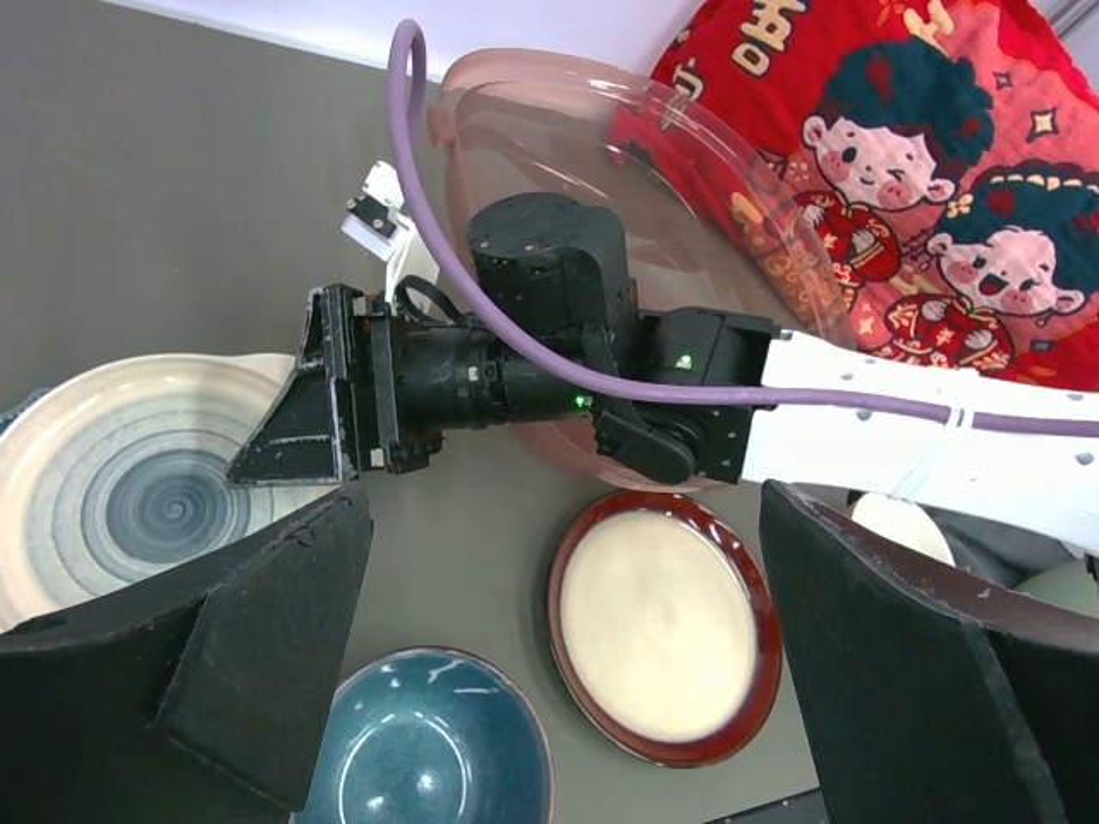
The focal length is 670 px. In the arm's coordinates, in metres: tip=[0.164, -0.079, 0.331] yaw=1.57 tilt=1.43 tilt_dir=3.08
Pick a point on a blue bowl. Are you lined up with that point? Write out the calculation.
Blue bowl: at (433, 739)
Spot straight below the gripper: (362, 683)
Offset right in the image ≈ 0.053 m
Offset up in the image ≈ -0.021 m
Image right, in the arm's axes = (cos(yaw), sin(yaw)) = (cos(1.57), sin(1.57)) = (0.001, 1.000)
Image up, in the arm's axes = (-sin(yaw), cos(yaw)) = (-1.000, 0.001)
Move = offset right × image right + offset up × image up = 0.053 × (0.001, 1.000) + (-0.021) × (-1.000, 0.001) = (0.021, 0.053) m
New position = tip + move = (0.164, -0.079) + (0.021, 0.053) = (0.185, -0.026) m
Length of the move = √(0.021² + 0.053²) = 0.057 m
Lined up (within 0.02 m)? 0.057 ≥ 0.02, so no
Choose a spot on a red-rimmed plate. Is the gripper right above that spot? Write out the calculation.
Red-rimmed plate: at (665, 642)
Spot straight below the gripper: (362, 683)
Offset right in the image ≈ 0.221 m
Offset up in the image ≈ 0.052 m
Image right, in the arm's axes = (cos(yaw), sin(yaw)) = (cos(1.57), sin(1.57)) = (0.001, 1.000)
Image up, in the arm's axes = (-sin(yaw), cos(yaw)) = (-1.000, 0.001)
Move = offset right × image right + offset up × image up = 0.221 × (0.001, 1.000) + 0.052 × (-1.000, 0.001) = (-0.052, 0.221) m
New position = tip + move = (0.164, -0.079) + (-0.052, 0.221) = (0.112, 0.142) m
Length of the move = √((-0.052)² + 0.221²) = 0.227 m
Lined up (within 0.02 m)? 0.227 ≥ 0.02, so no
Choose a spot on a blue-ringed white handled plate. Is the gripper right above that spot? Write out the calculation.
Blue-ringed white handled plate: at (115, 496)
Spot straight below the gripper: (362, 683)
Offset right in the image ≈ -0.148 m
Offset up in the image ≈ 0.092 m
Image right, in the arm's axes = (cos(yaw), sin(yaw)) = (cos(1.57), sin(1.57)) = (0.001, 1.000)
Image up, in the arm's axes = (-sin(yaw), cos(yaw)) = (-1.000, 0.001)
Move = offset right × image right + offset up × image up = -0.148 × (0.001, 1.000) + 0.092 × (-1.000, 0.001) = (-0.092, -0.148) m
New position = tip + move = (0.164, -0.079) + (-0.092, -0.148) = (0.072, -0.227) m
Length of the move = √((-0.092)² + (-0.148)²) = 0.174 m
Lined up (within 0.02 m)? 0.174 ≥ 0.02, so no
